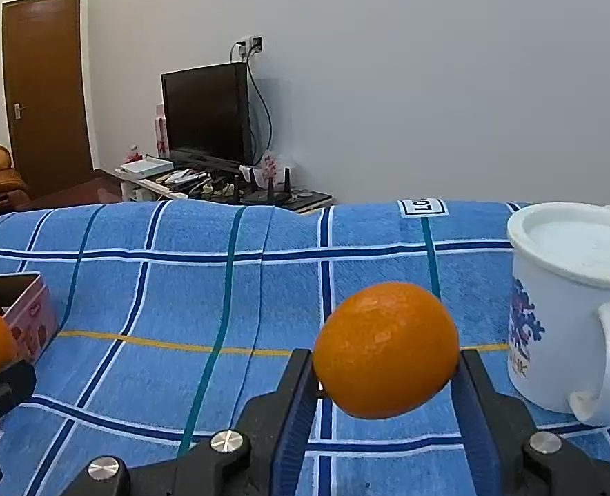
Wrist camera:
Q: How much extra depth does the point at (x=130, y=179) have over the point at (x=195, y=237)? Don't use digits.
A: One hundred eighty-nine centimetres.
Q: Can you tell how far the point at (x=239, y=5) is from the camera? Don't use digits.
A: One hundred seventy-four centimetres.
Q: How far into the scene is the point at (x=589, y=303), counting from the camera? Don't use digits.
A: Sixteen centimetres.
Q: Not the pixel distance, the real one: how far is the point at (x=195, y=237) from the point at (x=58, y=476)? Don't use digits.
A: Twenty-two centimetres.
Q: What's the camera depth reading for the point at (x=58, y=476)? Don't use digits.
A: Eighteen centimetres.
